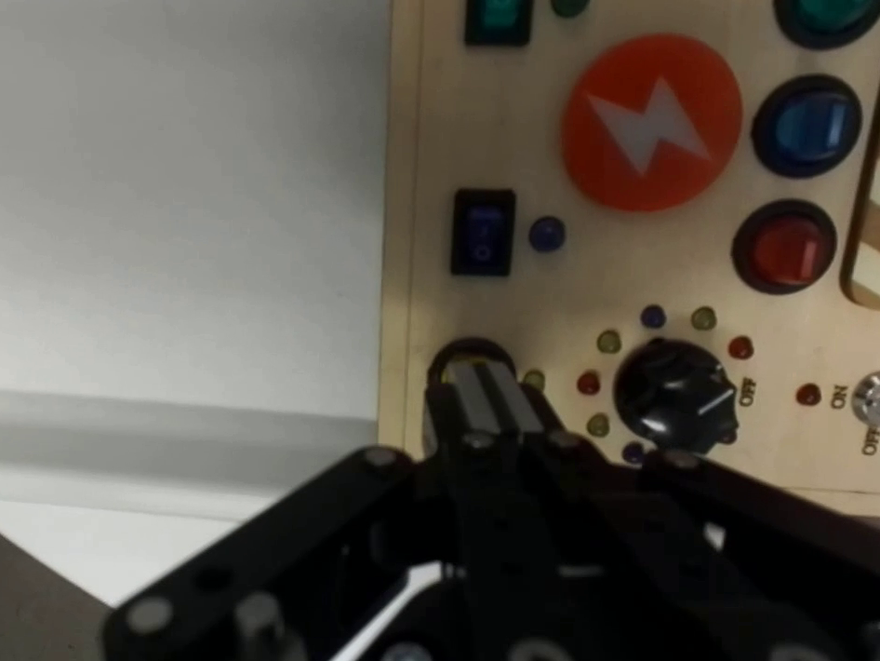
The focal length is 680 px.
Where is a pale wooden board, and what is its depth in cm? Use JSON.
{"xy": [469, 141], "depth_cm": 16.5}
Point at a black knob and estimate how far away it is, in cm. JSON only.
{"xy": [675, 390], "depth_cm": 16.7}
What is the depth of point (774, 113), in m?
0.154
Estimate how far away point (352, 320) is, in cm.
20.7
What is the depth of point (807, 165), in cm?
15.7
